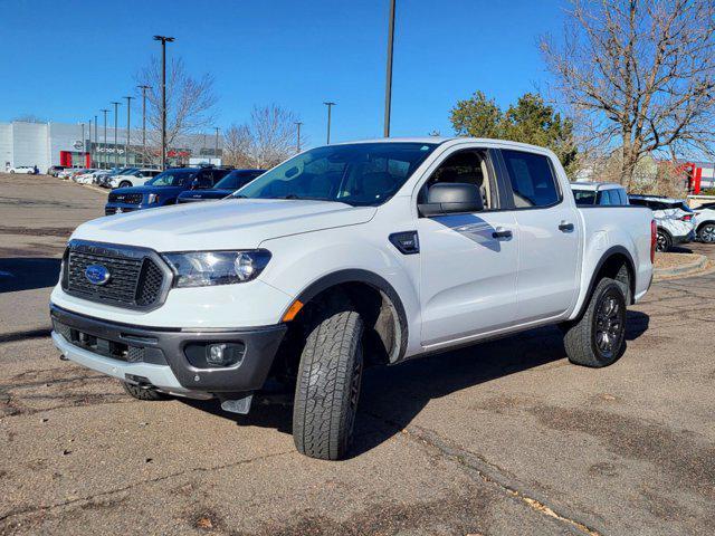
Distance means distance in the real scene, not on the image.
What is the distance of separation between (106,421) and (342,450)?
1575mm

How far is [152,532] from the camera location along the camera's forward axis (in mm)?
3119

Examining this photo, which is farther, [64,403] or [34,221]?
[34,221]

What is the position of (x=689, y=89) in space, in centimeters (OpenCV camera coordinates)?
(639, -342, 1358)

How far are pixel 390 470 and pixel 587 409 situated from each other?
1892 mm

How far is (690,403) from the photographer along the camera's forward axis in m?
5.27

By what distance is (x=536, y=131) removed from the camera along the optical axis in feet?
68.3

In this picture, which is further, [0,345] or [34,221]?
[34,221]

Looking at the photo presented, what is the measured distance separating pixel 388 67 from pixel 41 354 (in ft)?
33.9

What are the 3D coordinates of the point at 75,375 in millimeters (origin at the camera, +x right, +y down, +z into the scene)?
(-2141, 818, 5363)

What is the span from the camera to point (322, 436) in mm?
3795

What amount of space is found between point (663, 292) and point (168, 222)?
31.8 ft

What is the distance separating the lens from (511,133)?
20.9 m

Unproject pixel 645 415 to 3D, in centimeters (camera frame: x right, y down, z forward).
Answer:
(202, 104, 496)

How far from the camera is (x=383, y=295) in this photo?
13.6 feet

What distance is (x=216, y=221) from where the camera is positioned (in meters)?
3.84

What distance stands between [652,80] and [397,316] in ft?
38.2

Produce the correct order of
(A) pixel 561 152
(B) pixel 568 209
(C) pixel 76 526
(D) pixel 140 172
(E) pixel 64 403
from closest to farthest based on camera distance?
(C) pixel 76 526 → (E) pixel 64 403 → (B) pixel 568 209 → (A) pixel 561 152 → (D) pixel 140 172

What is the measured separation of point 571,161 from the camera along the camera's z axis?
19.2m

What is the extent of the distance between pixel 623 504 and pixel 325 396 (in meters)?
1.61

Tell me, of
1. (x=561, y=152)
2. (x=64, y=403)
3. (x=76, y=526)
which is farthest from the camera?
(x=561, y=152)

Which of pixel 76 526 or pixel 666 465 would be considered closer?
pixel 76 526

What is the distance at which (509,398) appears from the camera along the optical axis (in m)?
5.25
